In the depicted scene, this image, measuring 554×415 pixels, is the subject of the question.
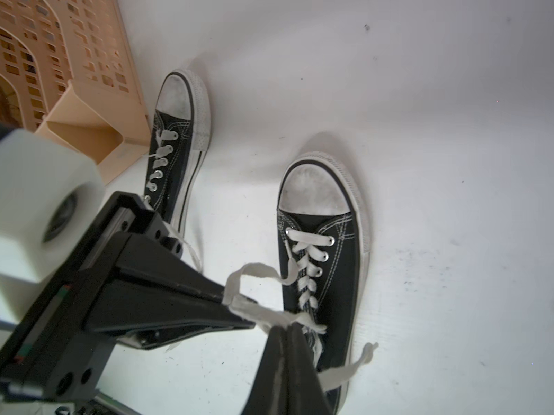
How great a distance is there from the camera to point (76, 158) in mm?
88

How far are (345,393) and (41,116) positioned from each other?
588 millimetres

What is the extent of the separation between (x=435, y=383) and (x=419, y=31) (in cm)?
29.2

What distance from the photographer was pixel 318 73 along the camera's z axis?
0.789 ft

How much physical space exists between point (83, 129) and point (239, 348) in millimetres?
373

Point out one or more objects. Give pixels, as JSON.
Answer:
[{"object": "lace strand", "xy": [258, 267]}]

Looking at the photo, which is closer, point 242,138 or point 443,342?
point 443,342

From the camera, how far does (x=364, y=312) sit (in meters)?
0.23

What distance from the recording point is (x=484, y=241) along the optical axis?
188 mm

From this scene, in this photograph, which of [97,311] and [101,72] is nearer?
[97,311]

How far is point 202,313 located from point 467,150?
0.748 feet

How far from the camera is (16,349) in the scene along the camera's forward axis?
0.320 ft

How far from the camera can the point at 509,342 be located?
0.18 metres

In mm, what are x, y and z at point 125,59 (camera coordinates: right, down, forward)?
(-237, -216, 366)

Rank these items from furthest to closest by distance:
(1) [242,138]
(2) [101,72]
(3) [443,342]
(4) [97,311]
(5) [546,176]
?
1. (2) [101,72]
2. (1) [242,138]
3. (3) [443,342]
4. (5) [546,176]
5. (4) [97,311]

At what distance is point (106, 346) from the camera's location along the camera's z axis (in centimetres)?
12.5

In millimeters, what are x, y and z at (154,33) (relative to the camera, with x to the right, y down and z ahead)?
(-186, -246, 354)

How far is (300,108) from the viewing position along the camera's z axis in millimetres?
251
